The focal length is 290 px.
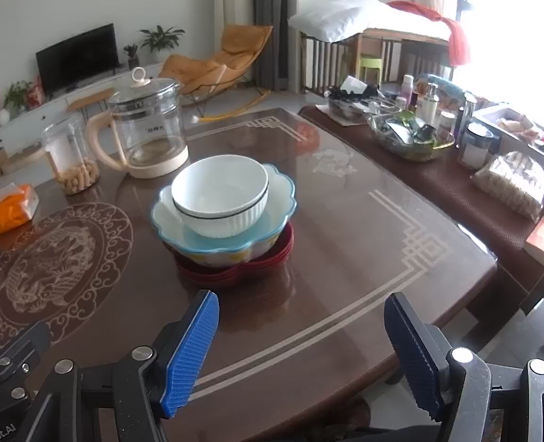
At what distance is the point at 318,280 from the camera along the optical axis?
356 mm

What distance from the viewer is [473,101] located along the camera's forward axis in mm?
670

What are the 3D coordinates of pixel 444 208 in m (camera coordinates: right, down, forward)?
(0.393, -0.029, 0.578)

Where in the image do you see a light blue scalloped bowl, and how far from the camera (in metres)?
(281, 200), 0.340 metres

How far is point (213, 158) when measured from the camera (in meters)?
0.361

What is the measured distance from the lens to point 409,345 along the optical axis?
0.082 meters

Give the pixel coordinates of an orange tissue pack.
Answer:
[11, 209]

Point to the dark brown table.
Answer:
[349, 247]

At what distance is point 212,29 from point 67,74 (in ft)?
5.122

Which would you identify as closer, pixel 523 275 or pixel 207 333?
pixel 207 333

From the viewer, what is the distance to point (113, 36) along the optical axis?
2.080m

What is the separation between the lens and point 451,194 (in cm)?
58.1

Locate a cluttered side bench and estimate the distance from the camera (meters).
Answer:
[466,172], 0.650 meters

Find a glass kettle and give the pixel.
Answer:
(147, 125)

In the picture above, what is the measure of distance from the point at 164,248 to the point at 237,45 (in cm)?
222.9

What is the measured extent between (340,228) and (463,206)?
0.351m

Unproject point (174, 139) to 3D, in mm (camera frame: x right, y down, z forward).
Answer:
(-203, -167, 561)

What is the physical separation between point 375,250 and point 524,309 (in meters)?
0.409

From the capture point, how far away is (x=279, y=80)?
2.483m

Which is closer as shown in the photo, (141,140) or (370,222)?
(370,222)

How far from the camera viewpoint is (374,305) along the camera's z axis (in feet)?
1.052

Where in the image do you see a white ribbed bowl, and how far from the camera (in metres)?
[221, 194], 0.340 metres

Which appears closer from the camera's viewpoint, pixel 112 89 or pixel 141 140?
pixel 141 140
